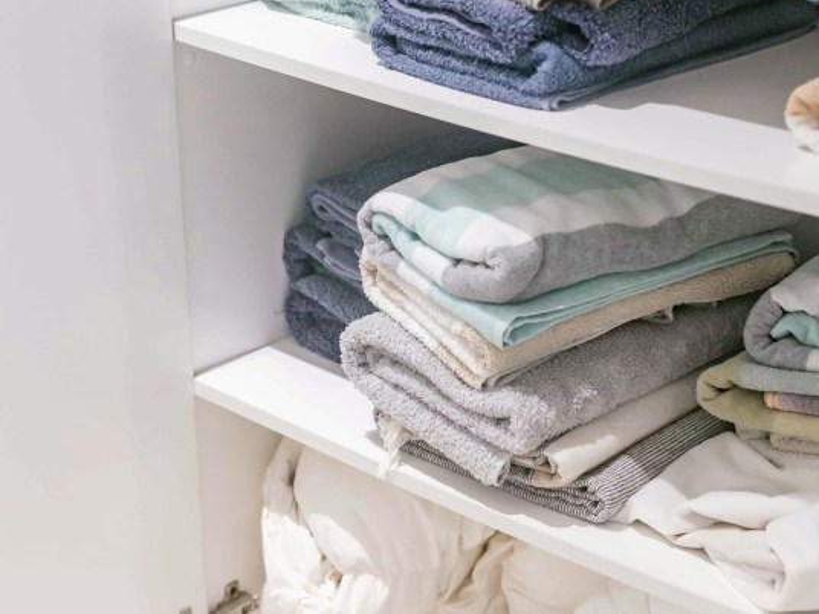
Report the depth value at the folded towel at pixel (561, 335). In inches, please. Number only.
68.5
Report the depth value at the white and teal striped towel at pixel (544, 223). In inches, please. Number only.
67.7
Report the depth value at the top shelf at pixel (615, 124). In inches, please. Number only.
64.5
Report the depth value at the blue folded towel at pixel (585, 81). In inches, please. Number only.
65.5
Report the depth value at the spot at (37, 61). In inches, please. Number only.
70.5
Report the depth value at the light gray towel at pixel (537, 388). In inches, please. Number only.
68.4
